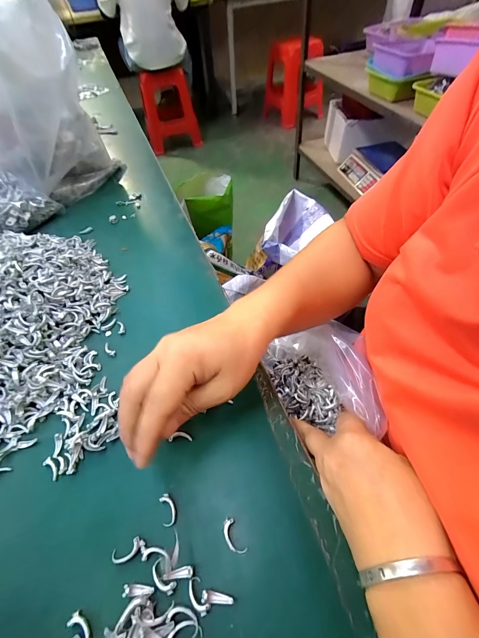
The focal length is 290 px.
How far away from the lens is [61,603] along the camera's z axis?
7.66 inches

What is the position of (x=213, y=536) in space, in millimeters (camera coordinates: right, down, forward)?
(-19, 157, 210)

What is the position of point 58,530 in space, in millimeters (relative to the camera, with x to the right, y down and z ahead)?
(-137, 160, 219)

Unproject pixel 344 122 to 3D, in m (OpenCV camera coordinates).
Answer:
(0.462, -0.869, 1.287)

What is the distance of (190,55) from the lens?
5.110 ft

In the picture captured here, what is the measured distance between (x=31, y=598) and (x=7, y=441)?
12.3cm

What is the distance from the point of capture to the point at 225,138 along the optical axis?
6.575 feet

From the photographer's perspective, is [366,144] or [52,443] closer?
[52,443]

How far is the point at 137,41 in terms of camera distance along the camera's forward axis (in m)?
1.467

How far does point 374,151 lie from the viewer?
1.315 meters

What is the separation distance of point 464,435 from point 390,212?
6.76 inches

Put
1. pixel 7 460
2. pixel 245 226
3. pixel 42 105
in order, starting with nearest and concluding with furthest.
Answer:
1. pixel 7 460
2. pixel 42 105
3. pixel 245 226

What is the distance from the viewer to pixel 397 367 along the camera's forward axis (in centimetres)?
20.9

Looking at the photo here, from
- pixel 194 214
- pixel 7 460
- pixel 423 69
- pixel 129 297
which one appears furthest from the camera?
pixel 423 69

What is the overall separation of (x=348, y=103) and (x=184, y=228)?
1.279 metres

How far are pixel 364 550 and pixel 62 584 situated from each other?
203 mm

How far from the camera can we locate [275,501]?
22.2 centimetres

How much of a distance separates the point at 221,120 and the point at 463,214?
96.62 inches

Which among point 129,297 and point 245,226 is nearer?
point 129,297

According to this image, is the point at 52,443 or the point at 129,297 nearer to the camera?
the point at 52,443

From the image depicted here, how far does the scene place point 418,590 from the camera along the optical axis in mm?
146

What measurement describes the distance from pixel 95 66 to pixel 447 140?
1.278 meters

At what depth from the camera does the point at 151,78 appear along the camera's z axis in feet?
5.377
